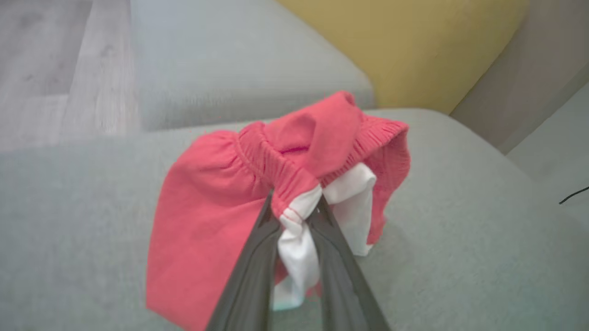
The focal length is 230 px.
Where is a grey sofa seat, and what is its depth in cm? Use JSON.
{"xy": [236, 63], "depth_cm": 45.9}
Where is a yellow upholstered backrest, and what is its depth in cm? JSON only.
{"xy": [424, 45], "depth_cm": 53.2}
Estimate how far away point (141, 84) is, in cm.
43.7
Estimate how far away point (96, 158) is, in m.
0.223
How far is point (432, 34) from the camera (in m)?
0.513
